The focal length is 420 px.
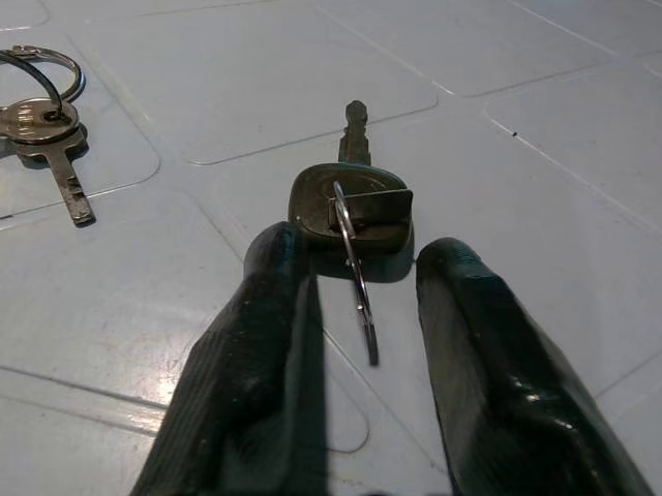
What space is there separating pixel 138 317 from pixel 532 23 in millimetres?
275

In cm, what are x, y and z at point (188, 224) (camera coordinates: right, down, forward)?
(-4.1, -0.5, 11.9)

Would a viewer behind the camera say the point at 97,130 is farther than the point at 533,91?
No

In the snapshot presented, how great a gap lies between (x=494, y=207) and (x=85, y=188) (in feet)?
0.42

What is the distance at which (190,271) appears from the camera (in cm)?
10.9

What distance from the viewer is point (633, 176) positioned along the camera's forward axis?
161mm

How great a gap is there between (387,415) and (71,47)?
0.639 ft

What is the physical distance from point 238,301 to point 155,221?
0.06 meters

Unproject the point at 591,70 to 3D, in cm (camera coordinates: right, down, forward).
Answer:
(13.7, -9.1, 21.9)

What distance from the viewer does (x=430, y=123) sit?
169 millimetres

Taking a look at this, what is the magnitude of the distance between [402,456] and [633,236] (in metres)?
0.11

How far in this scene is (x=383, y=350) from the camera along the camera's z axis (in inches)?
4.00

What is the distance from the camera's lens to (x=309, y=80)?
181mm

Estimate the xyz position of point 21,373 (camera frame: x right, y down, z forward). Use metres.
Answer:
(-0.065, 0.027, 0.088)

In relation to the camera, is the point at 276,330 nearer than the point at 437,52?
Yes

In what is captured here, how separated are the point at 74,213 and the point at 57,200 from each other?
0.01 meters

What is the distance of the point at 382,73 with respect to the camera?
0.627 feet

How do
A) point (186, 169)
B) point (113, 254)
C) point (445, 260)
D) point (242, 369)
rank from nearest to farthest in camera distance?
point (242, 369), point (445, 260), point (113, 254), point (186, 169)

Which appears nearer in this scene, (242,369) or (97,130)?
(242,369)

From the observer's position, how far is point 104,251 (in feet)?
0.36

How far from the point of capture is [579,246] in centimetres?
13.1

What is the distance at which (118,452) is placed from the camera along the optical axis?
80 mm

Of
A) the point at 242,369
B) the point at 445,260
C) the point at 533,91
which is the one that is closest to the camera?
the point at 242,369
